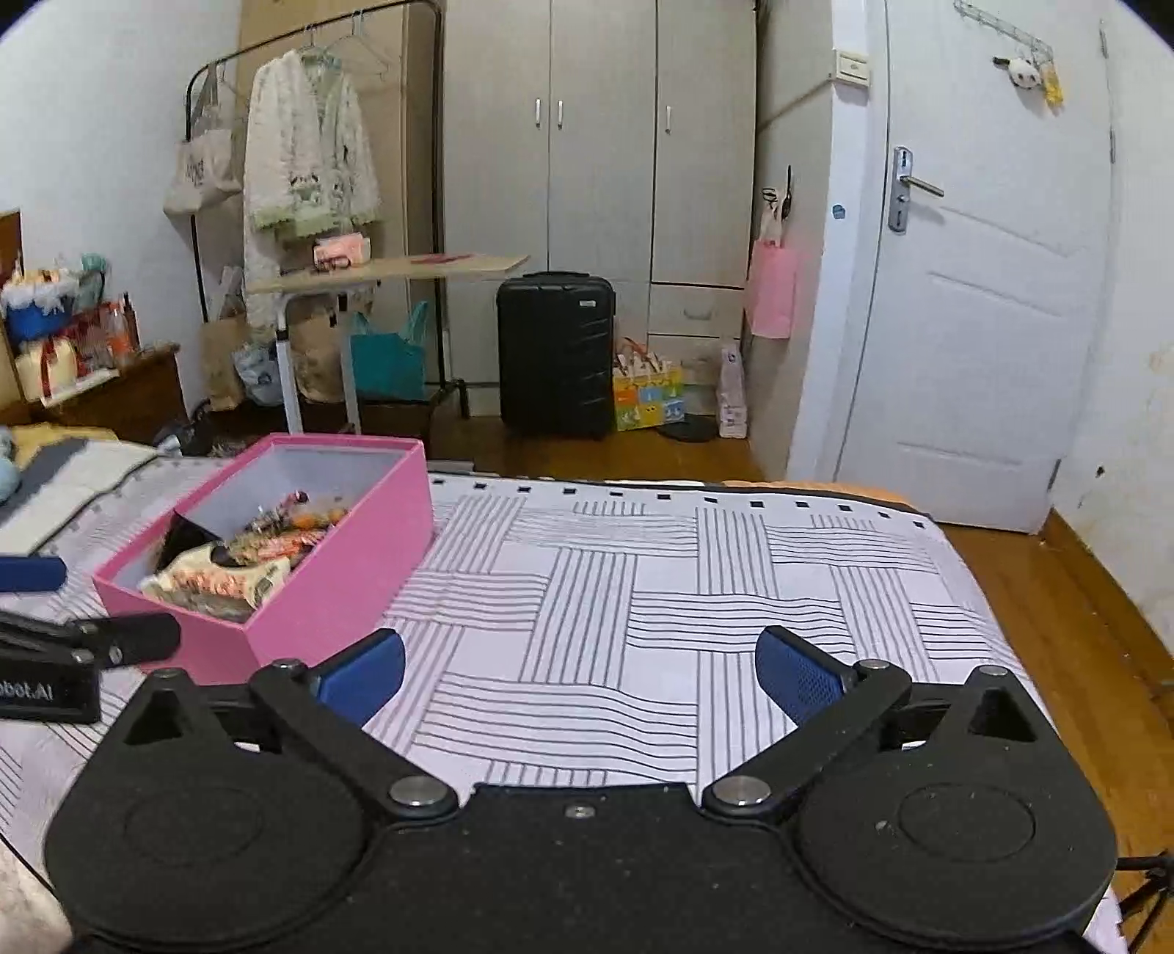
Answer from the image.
For the black suitcase at <556, 319>, the width is 36cm.
Straight-line distance, the pink box at <336, 597> to the black suitcase at <556, 319>: 138cm.
In terms of distance to the camera, between the black suitcase at <556, 319> and the pink box at <336, 597> the larger belongs to the black suitcase.
